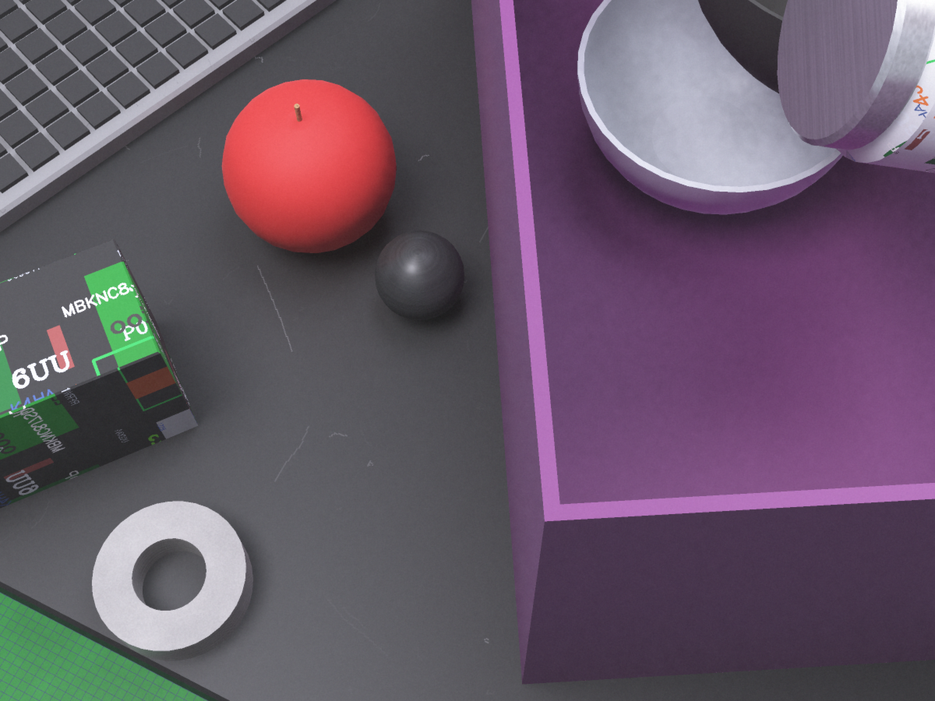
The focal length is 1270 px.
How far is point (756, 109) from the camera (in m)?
0.664
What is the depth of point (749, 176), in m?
0.646
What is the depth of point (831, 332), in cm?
61.2
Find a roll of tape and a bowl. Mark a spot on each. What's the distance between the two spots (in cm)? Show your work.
Roll of tape: pixel (157, 541), depth ≈ 55.4 cm
Bowl: pixel (688, 112), depth ≈ 66.5 cm
Offset across the image ≈ 32.5 cm
Depth offset = 66.5 − 55.4 = 11.1 cm
Straight-line distance = √(offset across the image² + depth offset²) = √(32.5² + 11.1²) = 34.3 cm
